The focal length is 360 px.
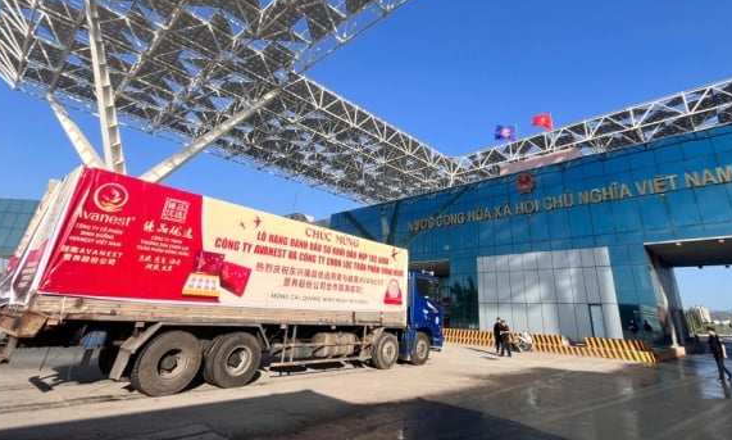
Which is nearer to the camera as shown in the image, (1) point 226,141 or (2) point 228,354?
(2) point 228,354

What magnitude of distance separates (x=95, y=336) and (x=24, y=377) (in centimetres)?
315

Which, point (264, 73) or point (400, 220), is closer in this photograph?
point (264, 73)

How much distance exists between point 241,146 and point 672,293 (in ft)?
137

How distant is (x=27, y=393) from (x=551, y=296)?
28358 mm

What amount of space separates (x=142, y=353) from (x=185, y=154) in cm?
2062

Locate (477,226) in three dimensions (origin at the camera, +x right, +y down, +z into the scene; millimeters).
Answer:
(10138, 577, 32744)

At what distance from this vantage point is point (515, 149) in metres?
39.6

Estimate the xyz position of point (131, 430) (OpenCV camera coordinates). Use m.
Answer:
(-3.41, 3.06, 5.35)

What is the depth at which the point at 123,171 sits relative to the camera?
72.0 feet

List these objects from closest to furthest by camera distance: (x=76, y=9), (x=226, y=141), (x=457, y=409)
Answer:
(x=457, y=409) < (x=76, y=9) < (x=226, y=141)

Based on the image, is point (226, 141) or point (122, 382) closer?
point (122, 382)

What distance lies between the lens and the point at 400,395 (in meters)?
8.40

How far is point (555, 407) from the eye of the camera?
310 inches

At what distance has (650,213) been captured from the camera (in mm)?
24323

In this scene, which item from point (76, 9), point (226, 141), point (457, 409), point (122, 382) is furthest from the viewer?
point (226, 141)

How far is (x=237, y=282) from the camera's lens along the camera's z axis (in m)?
8.99

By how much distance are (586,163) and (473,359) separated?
65.4 ft

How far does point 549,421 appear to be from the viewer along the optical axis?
6.66 metres

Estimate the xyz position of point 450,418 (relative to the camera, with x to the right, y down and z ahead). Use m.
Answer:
(1.56, 3.66, 6.66)

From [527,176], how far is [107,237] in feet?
101

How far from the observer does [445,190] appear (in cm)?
3649

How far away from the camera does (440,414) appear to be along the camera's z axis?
6906 millimetres
